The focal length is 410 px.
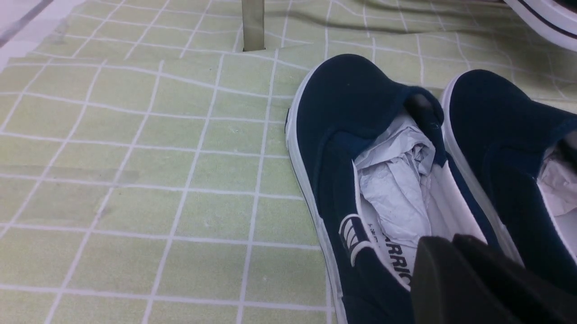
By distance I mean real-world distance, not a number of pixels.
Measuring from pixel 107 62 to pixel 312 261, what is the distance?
26.9cm

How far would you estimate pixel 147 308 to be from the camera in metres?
0.220

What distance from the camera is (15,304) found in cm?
21.5

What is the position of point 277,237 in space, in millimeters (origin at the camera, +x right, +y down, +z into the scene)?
(-8, 45, 259)

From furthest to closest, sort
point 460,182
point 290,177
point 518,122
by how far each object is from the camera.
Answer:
point 290,177, point 518,122, point 460,182

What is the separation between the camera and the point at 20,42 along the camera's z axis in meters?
0.398

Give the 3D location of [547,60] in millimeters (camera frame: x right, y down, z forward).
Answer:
(283, -117, 451)

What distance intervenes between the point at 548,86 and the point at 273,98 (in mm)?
282

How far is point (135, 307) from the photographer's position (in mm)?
220

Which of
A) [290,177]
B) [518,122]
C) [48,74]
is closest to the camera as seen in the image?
[518,122]

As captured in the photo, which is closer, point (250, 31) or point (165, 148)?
point (165, 148)

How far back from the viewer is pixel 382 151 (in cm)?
24.3

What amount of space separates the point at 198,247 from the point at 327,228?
0.081m

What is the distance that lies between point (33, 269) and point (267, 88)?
22.7 cm

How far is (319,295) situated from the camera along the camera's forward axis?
0.764ft

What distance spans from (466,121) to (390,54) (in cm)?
15.9

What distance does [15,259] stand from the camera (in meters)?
0.234

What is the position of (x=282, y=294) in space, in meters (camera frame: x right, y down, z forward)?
(-0.005, 0.073, 0.232)

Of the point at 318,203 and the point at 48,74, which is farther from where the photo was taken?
the point at 48,74

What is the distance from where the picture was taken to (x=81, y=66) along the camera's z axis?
1.205 feet

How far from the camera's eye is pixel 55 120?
1.038 feet

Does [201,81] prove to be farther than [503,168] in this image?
Yes
